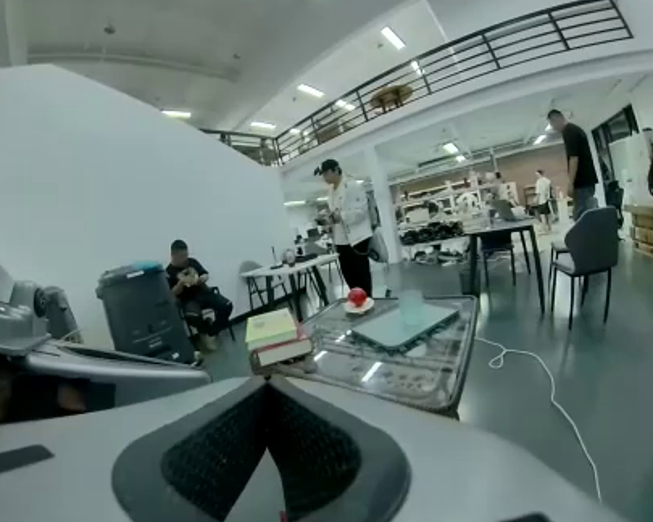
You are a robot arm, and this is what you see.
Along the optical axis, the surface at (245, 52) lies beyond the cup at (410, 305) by 3.56 m.
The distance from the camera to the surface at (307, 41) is 4.19 m.
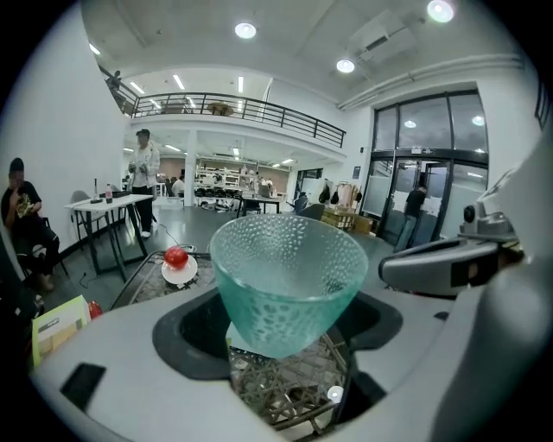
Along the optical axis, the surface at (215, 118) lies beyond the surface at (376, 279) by 1.33 m.
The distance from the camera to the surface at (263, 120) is 3.57 m.
